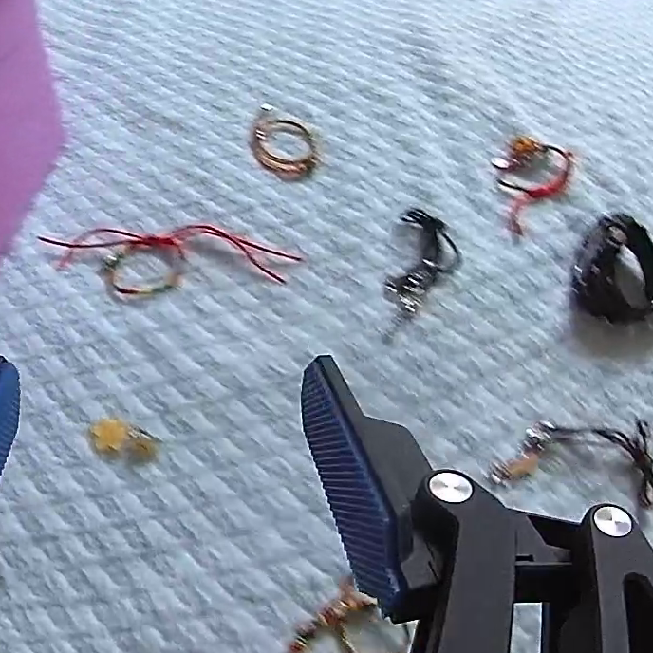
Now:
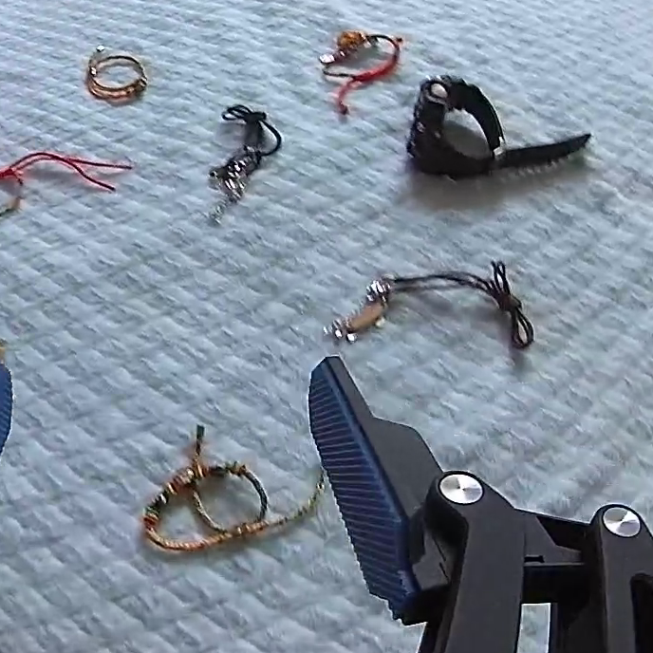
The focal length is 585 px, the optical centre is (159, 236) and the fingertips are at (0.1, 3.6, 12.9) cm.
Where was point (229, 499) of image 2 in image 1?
[374, 632]
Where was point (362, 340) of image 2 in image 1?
[516, 487]
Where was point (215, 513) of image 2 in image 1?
[359, 643]
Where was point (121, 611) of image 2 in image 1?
out of view
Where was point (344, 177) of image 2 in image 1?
[514, 307]
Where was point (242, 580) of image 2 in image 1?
out of view
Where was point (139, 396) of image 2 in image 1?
[300, 521]
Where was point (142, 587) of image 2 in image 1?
out of view
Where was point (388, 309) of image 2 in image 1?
[542, 459]
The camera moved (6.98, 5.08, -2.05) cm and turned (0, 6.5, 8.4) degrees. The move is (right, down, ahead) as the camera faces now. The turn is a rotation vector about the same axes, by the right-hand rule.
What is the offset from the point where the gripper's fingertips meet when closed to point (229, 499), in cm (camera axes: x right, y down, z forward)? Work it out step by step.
Match in image 1: (374, 632)
Lens distortion: too large to triangulate
Depth by eye ≈ 24.7 cm
Right of the camera ≈ 3.2 cm
Down from the camera ≈ 12.0 cm
From the fingertips = (right, down, depth) − fingertips = (3.2, 12.0, 24.7) − (0.1, 3.6, 12.9) = (3.1, 8.4, 11.8) cm
Would the fingertips close on that exact spot? no
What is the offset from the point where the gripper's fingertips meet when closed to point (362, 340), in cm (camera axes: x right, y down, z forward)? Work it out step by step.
Match in image 1: (516, 487)
Lens distortion: too large to triangulate
Depth by eye ≈ 28.4 cm
Right of the camera ≈ 10.4 cm
Down from the camera ≈ 5.3 cm
From the fingertips = (right, down, depth) − fingertips = (10.4, 5.3, 28.4) − (0.1, 3.6, 12.9) = (10.3, 1.7, 15.5) cm
Would the fingertips close on that exact spot? no
